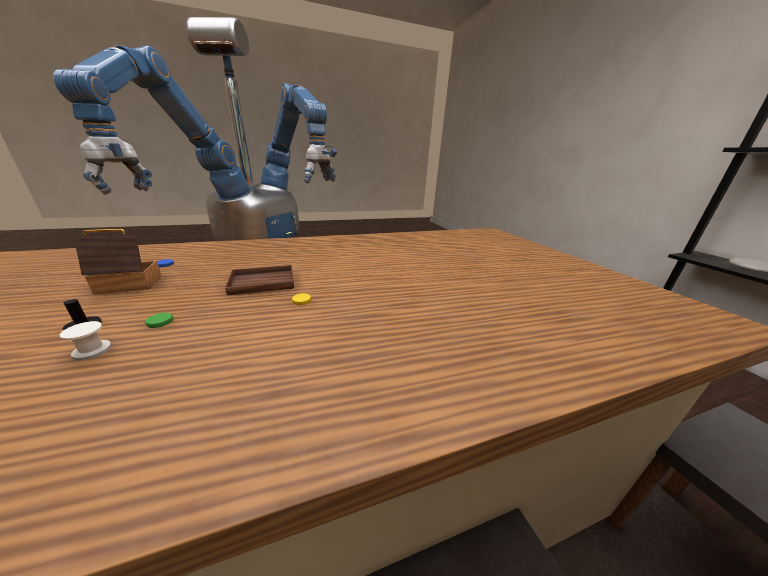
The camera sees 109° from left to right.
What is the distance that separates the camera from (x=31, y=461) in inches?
12.92

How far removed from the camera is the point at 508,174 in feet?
12.461

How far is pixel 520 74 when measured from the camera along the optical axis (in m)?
3.442

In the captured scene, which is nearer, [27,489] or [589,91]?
[27,489]

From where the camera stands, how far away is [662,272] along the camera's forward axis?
7.638ft

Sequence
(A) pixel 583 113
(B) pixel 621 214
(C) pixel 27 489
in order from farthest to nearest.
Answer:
(A) pixel 583 113
(B) pixel 621 214
(C) pixel 27 489

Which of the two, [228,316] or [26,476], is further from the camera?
[228,316]

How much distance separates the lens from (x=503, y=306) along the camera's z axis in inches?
28.47

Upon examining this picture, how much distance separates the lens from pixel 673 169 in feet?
7.195

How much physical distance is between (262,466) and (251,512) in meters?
0.048

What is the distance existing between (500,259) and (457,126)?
15.244 feet

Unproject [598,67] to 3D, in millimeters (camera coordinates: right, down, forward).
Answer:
(2054, -2111, 2616)

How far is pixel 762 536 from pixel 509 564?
675 mm

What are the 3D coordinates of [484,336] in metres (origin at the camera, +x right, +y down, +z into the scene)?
(0.220, 0.106, 0.597)

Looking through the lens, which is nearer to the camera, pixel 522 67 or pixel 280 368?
pixel 280 368

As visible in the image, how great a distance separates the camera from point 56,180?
470.9 cm

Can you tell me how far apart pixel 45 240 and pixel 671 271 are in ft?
23.796

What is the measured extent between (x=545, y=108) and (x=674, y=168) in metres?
1.565

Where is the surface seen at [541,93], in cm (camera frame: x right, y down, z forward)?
(184.5, -227.8, 320.1)

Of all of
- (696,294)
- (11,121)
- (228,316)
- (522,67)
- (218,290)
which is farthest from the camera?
(11,121)

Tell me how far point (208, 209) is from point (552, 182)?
11.432 feet

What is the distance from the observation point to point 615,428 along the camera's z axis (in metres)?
0.659

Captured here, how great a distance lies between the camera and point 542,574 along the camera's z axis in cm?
56.6
